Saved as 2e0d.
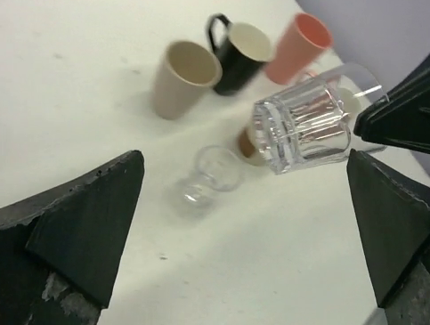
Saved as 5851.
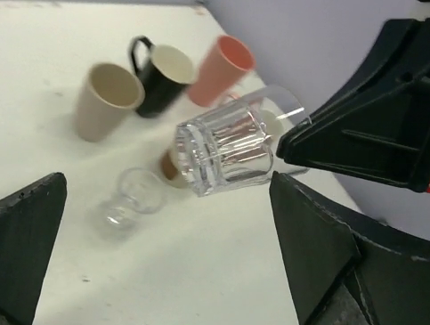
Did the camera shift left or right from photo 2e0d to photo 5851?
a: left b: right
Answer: b
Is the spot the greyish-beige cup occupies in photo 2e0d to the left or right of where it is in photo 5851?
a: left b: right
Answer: b
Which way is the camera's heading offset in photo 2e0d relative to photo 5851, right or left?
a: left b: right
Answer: a
